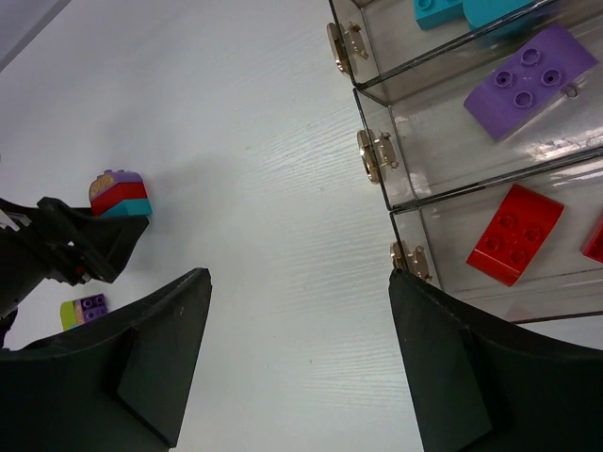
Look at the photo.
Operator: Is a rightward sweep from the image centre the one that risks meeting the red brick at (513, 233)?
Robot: yes
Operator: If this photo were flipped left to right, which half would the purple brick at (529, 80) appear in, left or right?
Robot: left
